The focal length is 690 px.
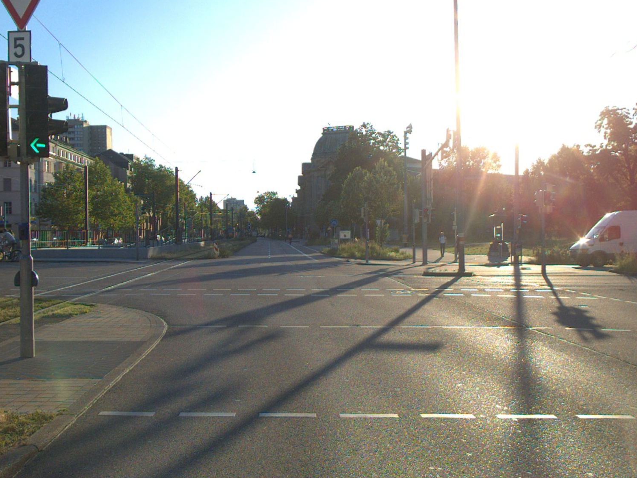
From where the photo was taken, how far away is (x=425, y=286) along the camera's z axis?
20725mm

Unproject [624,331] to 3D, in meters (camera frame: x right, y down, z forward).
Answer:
(5.15, 1.48, 11.85)

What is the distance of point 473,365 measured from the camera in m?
8.45

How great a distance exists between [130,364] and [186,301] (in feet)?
25.5

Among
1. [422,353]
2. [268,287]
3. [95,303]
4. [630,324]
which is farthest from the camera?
[268,287]

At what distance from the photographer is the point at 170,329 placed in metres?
11.3

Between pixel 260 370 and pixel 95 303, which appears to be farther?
pixel 95 303

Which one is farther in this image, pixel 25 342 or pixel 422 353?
pixel 25 342

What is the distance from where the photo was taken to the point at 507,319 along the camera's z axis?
13.1 meters

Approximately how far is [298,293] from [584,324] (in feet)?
25.8

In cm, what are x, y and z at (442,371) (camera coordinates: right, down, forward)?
(140, 142, 784)

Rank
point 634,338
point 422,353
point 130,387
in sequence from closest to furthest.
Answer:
1. point 130,387
2. point 422,353
3. point 634,338

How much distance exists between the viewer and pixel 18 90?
8.40 metres

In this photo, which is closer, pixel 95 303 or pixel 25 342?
pixel 25 342

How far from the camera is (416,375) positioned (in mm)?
7722

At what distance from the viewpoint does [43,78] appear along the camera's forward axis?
8.25m

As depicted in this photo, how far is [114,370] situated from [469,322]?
6.99 metres

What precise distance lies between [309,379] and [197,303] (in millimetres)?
8516

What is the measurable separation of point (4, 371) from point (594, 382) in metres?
6.52

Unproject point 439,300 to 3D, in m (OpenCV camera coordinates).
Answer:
(2.88, 1.39, 16.56)

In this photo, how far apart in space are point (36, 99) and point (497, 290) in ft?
47.4

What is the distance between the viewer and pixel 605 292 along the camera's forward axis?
19.4 metres

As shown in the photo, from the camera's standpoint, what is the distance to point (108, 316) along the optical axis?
501 inches
